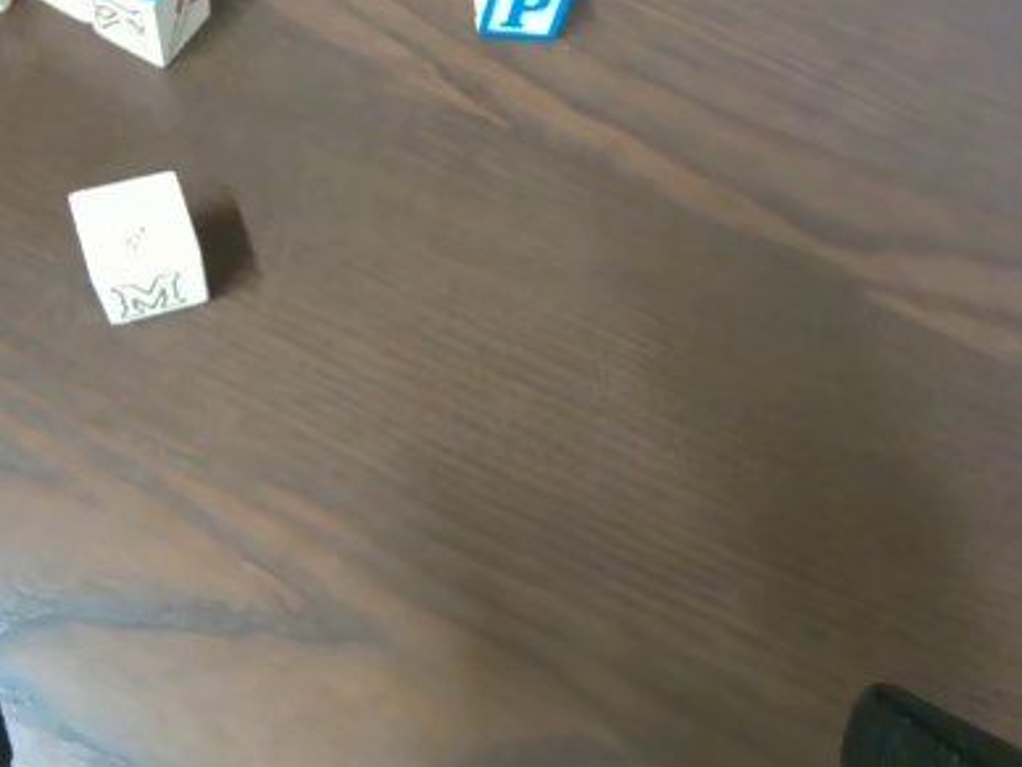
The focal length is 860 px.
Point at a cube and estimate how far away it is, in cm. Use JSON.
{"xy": [154, 19], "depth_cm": 26.8}
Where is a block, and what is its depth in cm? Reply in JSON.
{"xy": [133, 217], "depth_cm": 23.9}
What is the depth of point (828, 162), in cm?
31.9
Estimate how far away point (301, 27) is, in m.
0.301
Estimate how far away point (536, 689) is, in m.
0.246
